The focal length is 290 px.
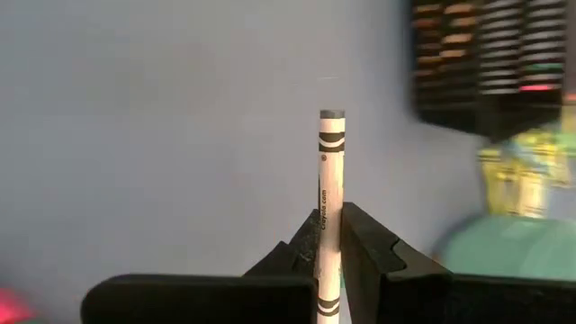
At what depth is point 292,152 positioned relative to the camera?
0.489ft

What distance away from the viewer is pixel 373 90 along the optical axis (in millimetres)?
173

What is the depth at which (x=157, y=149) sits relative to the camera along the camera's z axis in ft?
0.38

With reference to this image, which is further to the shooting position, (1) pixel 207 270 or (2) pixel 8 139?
(1) pixel 207 270

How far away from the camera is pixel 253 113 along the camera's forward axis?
136mm

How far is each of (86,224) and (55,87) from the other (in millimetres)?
50

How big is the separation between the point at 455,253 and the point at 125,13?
0.24m

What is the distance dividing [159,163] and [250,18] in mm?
75

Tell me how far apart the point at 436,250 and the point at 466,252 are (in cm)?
2.2

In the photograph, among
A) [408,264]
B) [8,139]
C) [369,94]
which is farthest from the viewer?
[369,94]

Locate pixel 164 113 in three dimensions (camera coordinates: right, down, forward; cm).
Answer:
(-5.1, -2.1, 11.7)

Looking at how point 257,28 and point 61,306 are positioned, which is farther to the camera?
point 257,28

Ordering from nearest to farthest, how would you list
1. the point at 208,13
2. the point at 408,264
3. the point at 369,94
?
the point at 408,264 < the point at 208,13 < the point at 369,94

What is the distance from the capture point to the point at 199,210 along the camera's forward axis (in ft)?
0.42

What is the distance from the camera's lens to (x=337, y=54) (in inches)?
6.16

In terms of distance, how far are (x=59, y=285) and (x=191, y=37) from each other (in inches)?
4.19

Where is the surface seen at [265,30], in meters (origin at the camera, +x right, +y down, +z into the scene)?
(-0.012, -0.062, 0.134)

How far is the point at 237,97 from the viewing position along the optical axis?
0.430 ft

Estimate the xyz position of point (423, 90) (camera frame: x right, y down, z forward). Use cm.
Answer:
(8.6, -4.9, 18.8)

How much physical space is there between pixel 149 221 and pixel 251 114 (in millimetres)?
63

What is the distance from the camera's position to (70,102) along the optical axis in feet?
0.33

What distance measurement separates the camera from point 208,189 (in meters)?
0.13
